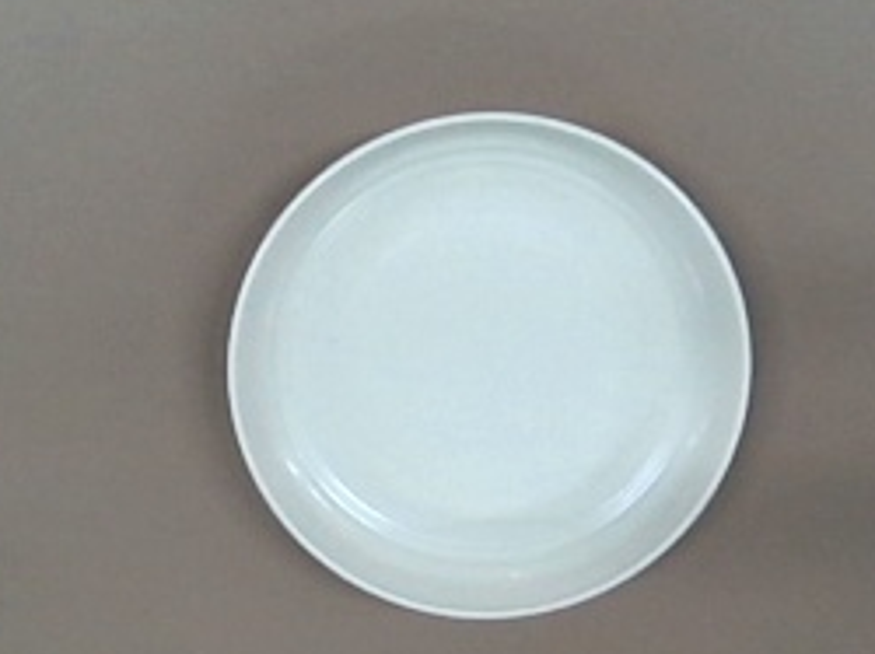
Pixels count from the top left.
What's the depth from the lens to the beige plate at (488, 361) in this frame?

533 millimetres

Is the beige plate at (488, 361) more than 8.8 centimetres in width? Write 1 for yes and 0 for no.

1

